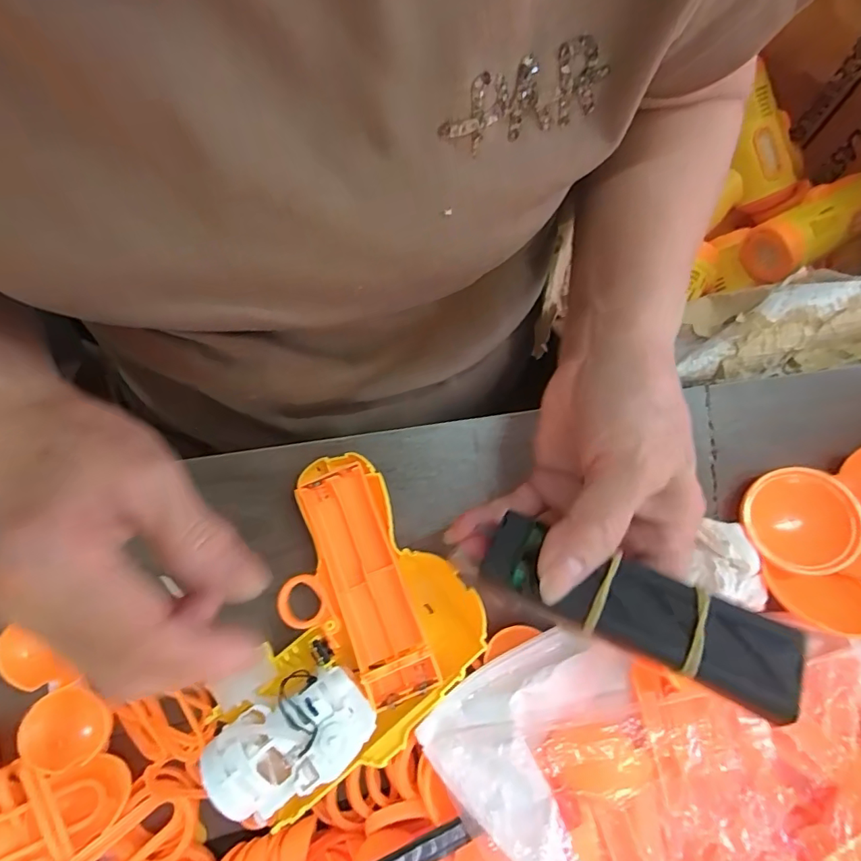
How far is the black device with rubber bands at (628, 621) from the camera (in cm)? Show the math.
Opposite edges: (489, 538), (803, 685)
Actual span ~ 12.6 cm
Span in pixels = sqrt((803 - 489)**2 + (685 - 538)**2) = 347 px
Focal length ~ 490 px
Distance from the camera = focal length * actual span / span in pixels = 490 * 12.6 / 347 = 17.8 cm
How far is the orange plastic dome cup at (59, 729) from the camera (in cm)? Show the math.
Opposite edges: (18, 729), (112, 729)
Actual span ~ 4.5 cm
Span in pixels = 112 - 18 = 94 px
Distance from the camera = focal length * actual span / span in pixels = 490 * 4.5 / 94 = 23.5 cm
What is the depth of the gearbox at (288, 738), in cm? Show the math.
Opposite edges: (207, 798), (364, 696)
Actual span ~ 8.5 cm
Span in pixels = sqrt((364 - 207)**2 + (798 - 696)**2) = 187 px
Distance from the camera = focal length * actual span / span in pixels = 490 * 8.5 / 187 = 22.3 cm
